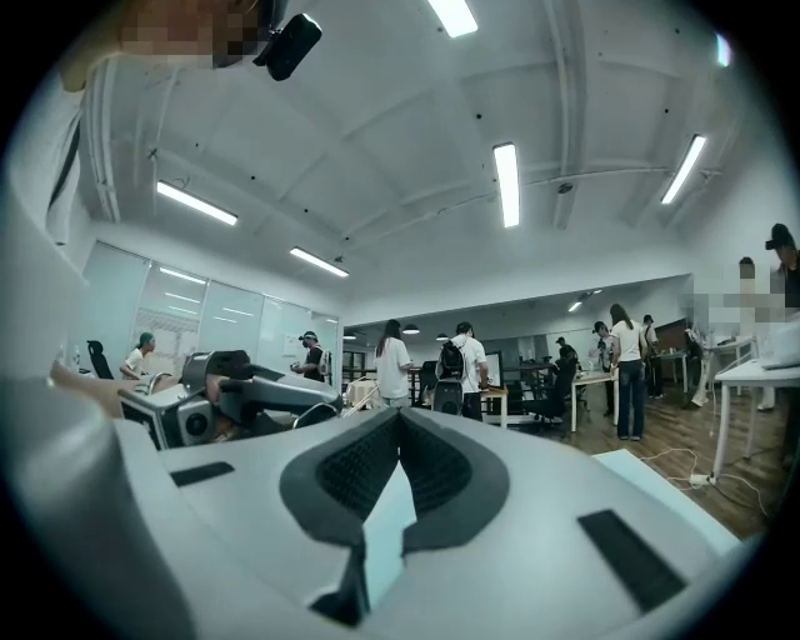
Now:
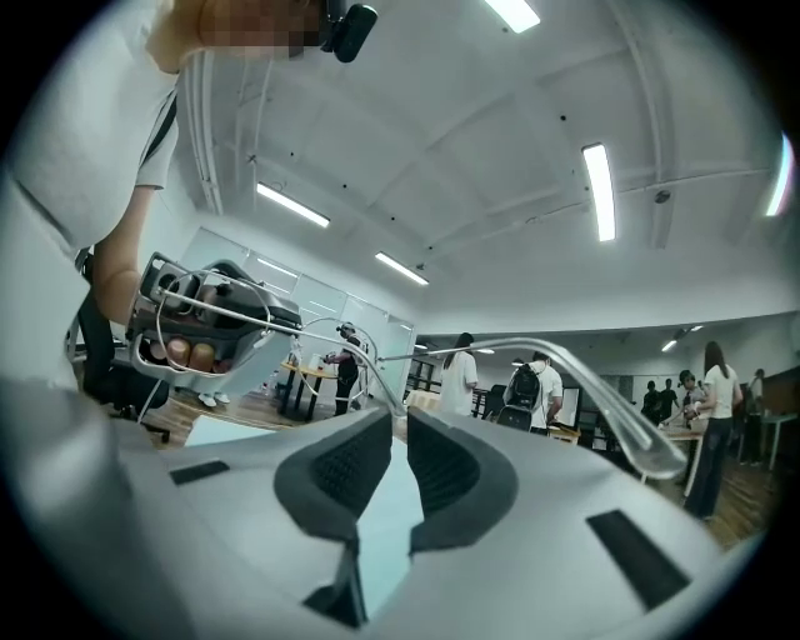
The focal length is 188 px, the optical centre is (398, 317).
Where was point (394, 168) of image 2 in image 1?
[307, 158]
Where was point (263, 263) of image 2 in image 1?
[167, 272]
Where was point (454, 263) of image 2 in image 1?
[371, 252]
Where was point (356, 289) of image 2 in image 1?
[273, 289]
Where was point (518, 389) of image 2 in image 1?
[446, 363]
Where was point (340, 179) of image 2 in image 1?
[248, 170]
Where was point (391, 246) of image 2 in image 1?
[306, 240]
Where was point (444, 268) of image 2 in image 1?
[362, 258]
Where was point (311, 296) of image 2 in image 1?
[224, 303]
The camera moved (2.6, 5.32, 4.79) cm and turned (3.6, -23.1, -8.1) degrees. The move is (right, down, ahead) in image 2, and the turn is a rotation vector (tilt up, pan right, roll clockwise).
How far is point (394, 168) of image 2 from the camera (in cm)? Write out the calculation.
Match in image 1: (307, 158)
Lens distortion: too large to triangulate
Depth ≈ 255.1 cm
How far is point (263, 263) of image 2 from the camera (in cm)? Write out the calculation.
Match in image 1: (167, 272)
Lens distortion: too large to triangulate
Depth ≈ 363.1 cm
